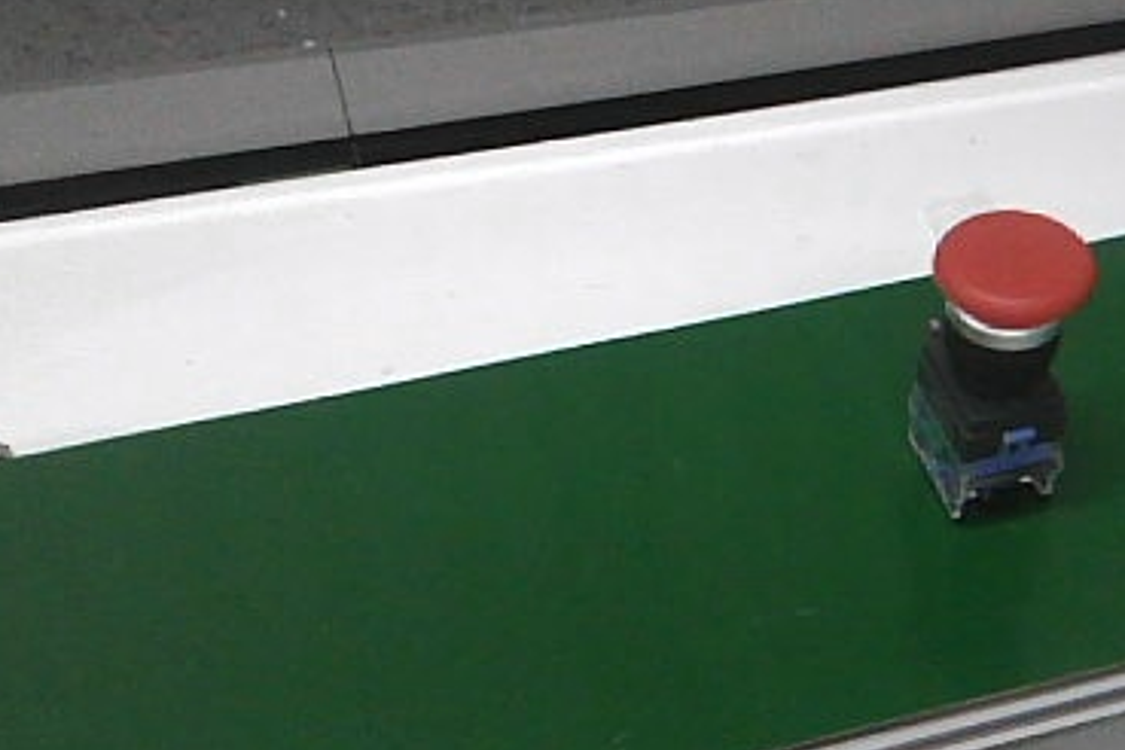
gripper opening for the red button (inches) = 1.4
the red button distance from viewpoint (inches) = 13.1
